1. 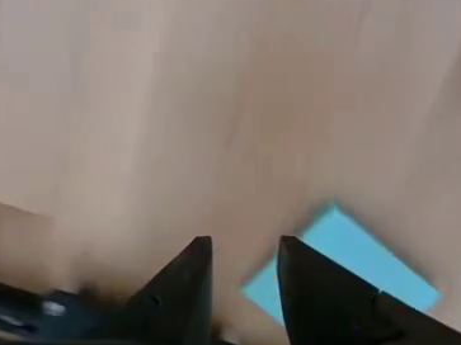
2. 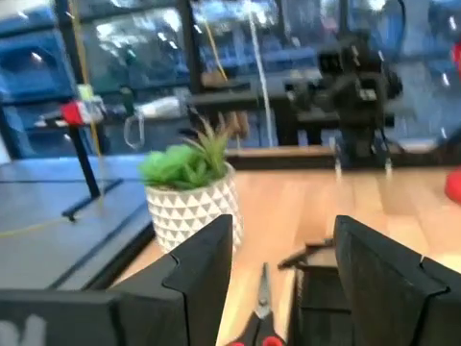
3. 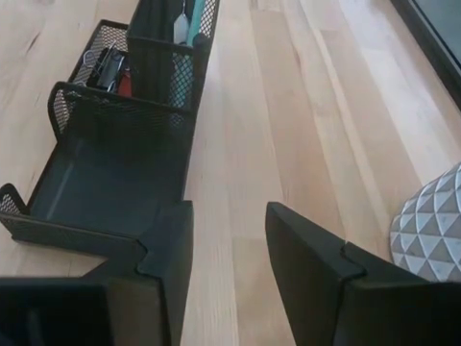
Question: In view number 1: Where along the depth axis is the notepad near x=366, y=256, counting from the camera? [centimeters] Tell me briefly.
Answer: That's 22.9cm.

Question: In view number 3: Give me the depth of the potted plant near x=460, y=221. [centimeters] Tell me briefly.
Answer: Its depth is about 20.3cm.

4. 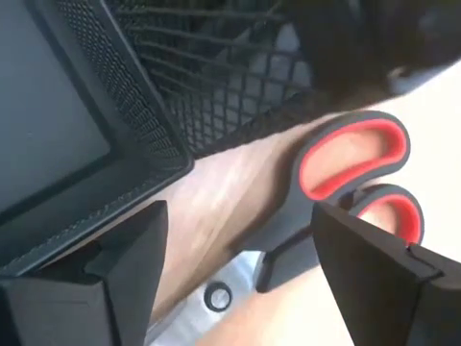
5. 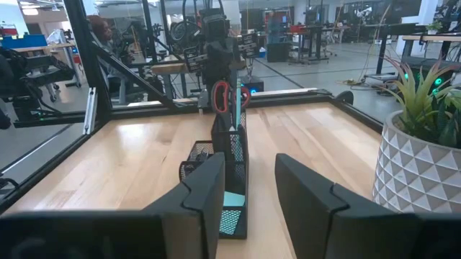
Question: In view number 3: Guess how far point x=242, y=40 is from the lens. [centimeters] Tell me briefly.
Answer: The camera is 36.8cm from point x=242, y=40.

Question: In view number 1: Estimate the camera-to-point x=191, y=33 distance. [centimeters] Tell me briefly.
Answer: The depth is 21.3cm.

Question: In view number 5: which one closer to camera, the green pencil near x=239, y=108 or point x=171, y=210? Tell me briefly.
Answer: Point x=171, y=210 is closer to the camera.

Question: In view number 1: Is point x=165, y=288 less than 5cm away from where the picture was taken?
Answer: nope

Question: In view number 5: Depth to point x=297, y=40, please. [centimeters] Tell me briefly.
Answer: It's 469.4cm away.

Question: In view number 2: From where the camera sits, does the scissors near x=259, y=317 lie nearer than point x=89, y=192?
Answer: yep

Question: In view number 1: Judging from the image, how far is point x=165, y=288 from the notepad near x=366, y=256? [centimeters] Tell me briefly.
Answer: Straight line: 18.0cm.

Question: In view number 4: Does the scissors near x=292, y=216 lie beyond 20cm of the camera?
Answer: nope

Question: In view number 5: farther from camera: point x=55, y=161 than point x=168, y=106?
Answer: nope

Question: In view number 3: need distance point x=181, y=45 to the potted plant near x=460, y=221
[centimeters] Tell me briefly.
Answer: Somewhere around 20.0cm.

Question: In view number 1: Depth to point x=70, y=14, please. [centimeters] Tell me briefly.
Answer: That's 21.4cm.

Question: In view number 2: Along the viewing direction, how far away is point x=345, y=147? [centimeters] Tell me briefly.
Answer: Close to 73.5cm.

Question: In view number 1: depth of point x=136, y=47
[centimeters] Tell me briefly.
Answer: About 21.6cm from the camera.

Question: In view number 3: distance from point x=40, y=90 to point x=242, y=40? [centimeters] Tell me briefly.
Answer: About 22.7cm.

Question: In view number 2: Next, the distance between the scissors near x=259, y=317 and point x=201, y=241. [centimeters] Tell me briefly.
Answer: Estimated: 30.0cm.

